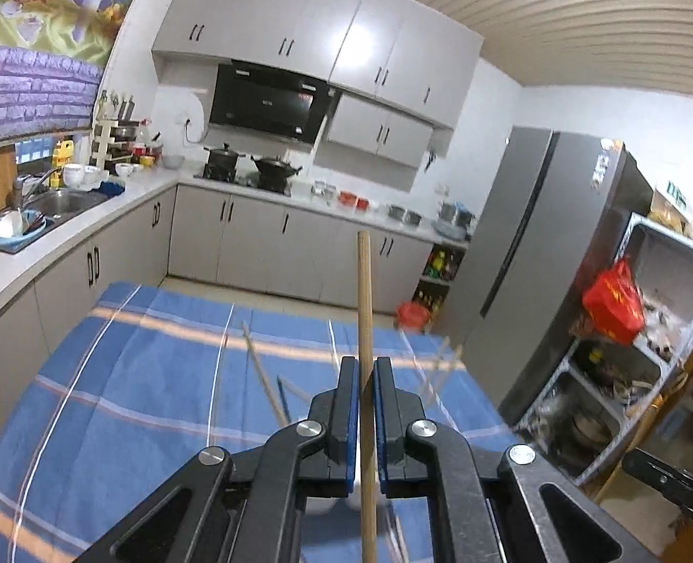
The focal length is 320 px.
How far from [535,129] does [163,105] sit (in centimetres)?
274.5

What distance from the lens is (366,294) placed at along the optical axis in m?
0.141

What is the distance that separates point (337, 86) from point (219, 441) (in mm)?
2275

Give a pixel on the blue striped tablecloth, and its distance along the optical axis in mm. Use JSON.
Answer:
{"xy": [138, 379], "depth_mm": 374}

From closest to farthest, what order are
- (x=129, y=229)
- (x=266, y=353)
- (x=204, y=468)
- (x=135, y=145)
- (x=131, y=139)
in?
1. (x=204, y=468)
2. (x=266, y=353)
3. (x=129, y=229)
4. (x=131, y=139)
5. (x=135, y=145)

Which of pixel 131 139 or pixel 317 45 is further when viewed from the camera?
pixel 317 45

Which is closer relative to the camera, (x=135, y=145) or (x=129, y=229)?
(x=129, y=229)

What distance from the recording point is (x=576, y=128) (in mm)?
1900

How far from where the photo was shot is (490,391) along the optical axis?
1598 mm

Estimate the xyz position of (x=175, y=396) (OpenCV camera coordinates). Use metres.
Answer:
(-0.245, 0.161, 0.378)

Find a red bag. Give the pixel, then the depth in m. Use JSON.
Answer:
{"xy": [611, 302], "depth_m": 0.885}

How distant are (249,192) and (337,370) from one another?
5.721 feet

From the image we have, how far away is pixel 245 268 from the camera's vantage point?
2200mm

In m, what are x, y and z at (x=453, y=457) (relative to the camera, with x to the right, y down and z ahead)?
(0.025, 0.043, 0.064)

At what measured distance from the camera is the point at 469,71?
201.2 centimetres

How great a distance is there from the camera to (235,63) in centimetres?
176.1

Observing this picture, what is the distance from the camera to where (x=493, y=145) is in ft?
8.902

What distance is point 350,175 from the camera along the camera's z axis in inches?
102.10

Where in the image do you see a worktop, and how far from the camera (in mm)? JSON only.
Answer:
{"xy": [302, 201], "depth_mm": 2164}

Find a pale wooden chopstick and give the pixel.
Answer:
[363,297]

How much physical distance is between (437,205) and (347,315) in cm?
138.2
